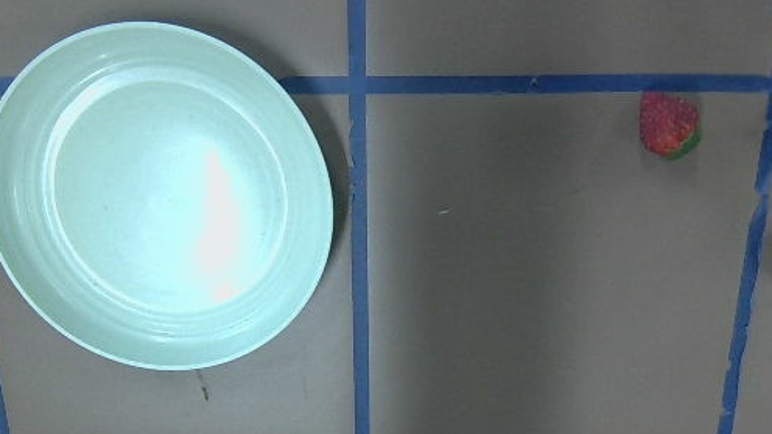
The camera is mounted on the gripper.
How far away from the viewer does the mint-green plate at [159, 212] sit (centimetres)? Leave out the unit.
42.9
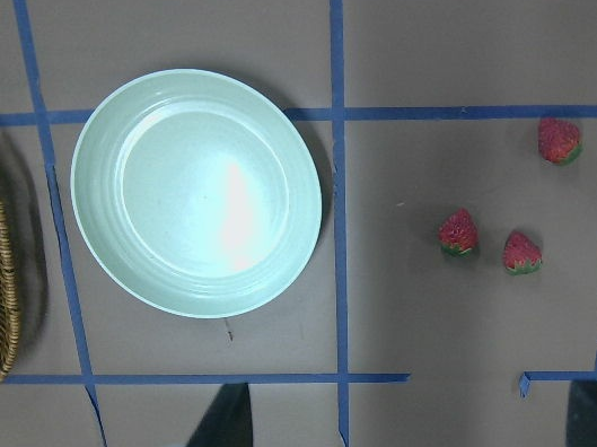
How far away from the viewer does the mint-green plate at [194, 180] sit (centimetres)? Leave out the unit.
43.1
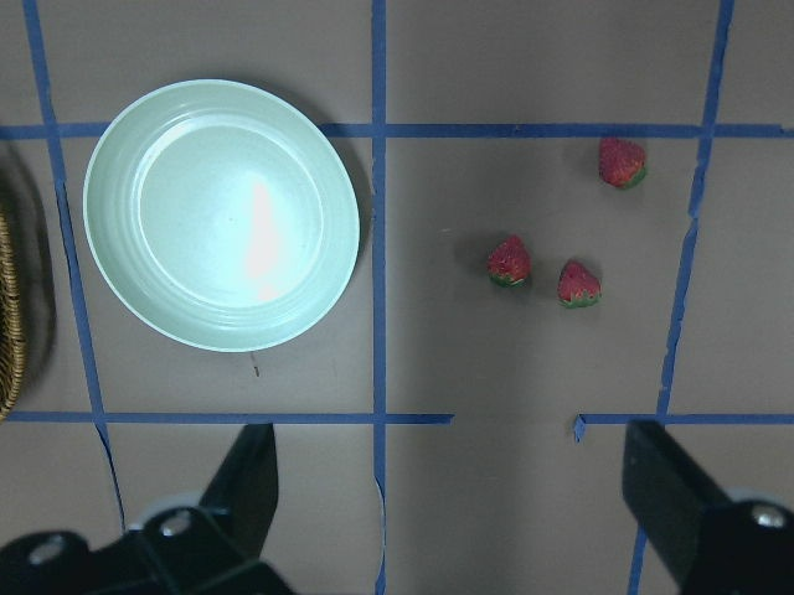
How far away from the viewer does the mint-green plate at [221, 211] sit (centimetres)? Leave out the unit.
43.2
